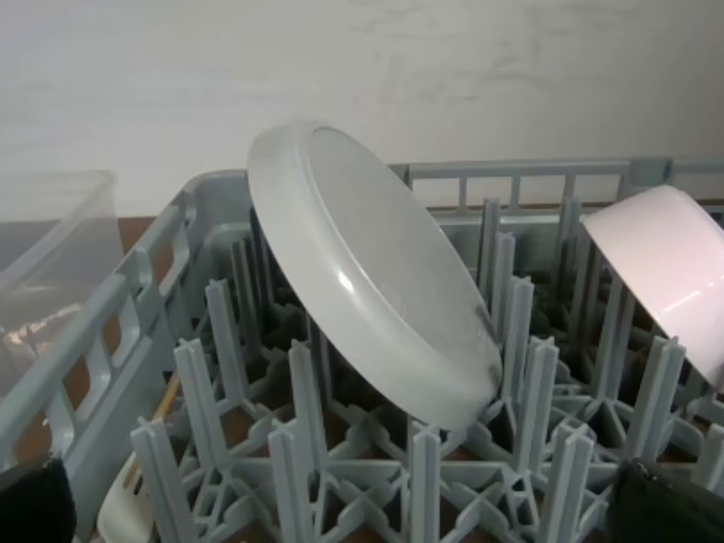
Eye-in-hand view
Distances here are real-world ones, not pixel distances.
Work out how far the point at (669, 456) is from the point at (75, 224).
38.5 cm
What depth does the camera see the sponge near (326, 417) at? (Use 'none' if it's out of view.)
none
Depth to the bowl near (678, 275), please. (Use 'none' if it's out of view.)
28.4 cm
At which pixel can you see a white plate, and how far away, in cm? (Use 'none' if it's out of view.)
(374, 267), 24.8 cm
